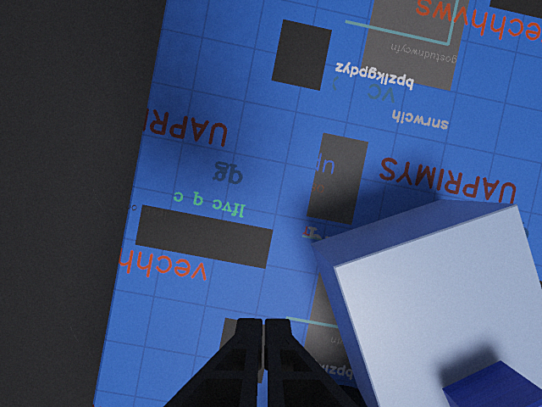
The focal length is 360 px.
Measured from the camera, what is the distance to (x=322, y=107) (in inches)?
10.03

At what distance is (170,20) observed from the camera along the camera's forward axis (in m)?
0.248

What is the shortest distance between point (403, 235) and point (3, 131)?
1.158m

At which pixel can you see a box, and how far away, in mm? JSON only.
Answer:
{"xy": [434, 299], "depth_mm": 185}

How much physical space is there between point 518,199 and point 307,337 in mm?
184

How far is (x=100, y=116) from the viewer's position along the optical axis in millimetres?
1005

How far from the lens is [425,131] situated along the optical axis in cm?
25.9

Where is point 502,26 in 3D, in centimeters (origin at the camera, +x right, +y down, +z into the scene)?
(16.5, -12.6, 25.8)

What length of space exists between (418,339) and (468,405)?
0.112 feet

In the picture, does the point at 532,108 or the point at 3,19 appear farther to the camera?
the point at 3,19

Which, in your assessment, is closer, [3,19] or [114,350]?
[114,350]

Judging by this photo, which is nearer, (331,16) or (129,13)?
(331,16)

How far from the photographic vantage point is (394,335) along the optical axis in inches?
7.28

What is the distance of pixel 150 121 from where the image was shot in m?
0.250

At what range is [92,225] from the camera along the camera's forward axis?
1018mm

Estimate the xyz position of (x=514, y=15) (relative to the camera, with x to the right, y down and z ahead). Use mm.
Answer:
(174, -134, 258)

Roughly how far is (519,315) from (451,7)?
0.683 ft

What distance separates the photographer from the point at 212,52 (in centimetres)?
25.0
